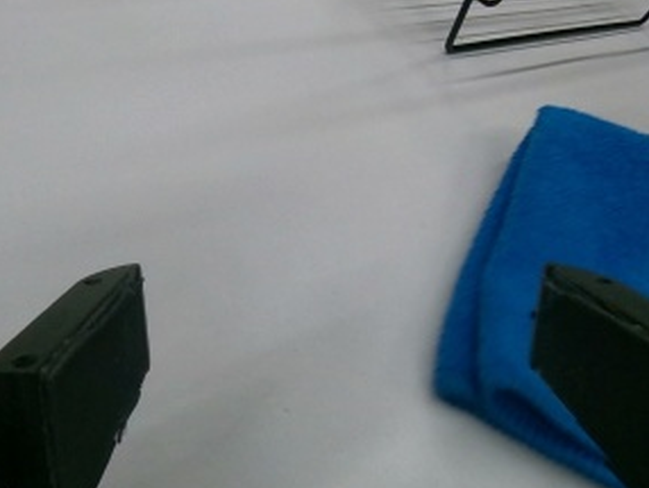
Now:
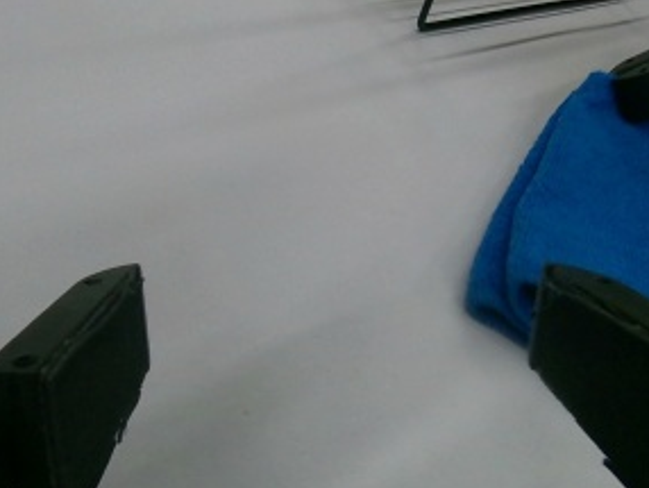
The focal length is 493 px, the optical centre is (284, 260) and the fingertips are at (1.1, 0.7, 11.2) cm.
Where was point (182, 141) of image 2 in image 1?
[210, 152]
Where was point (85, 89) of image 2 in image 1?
[115, 100]
